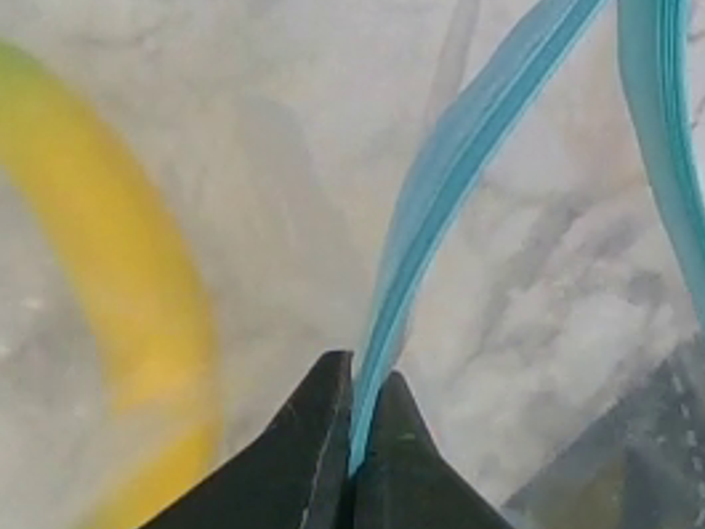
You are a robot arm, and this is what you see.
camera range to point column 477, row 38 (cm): 40.3
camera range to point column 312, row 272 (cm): 38.6
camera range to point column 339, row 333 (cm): 39.4
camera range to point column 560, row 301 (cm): 43.4
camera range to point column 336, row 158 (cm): 38.5
